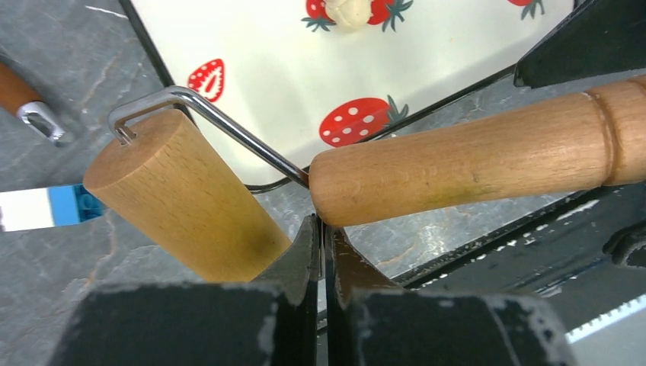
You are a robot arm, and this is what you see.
**How far into the scene is the strawberry tray at column 266, row 52, counting from the camera? A rough figure will do.**
About 287mm.

**For this image, is the handle at column 473, row 156 less than 200mm away from the camera? (Y/N)**
Y.

**what's the real distance the handle at column 473, row 156 to the drum at column 183, row 197
A rough figure will do.**
About 91mm.

**From this vantage point, how far off is pixel column 95, row 50? A rough figure will do.**
About 281mm.

**The drum at column 183, row 197 — depth? A rough figure will do.**
About 108mm.

**Between pixel column 361, row 107 and pixel column 271, row 234, which is nearer the lens?**
Pixel column 271, row 234.

**From where this photo was taken, how far away is pixel column 33, row 136? A rough figure will do.**
About 284mm.

**Say the depth of pixel column 376, row 133. A rough figure will do.**
About 292mm.

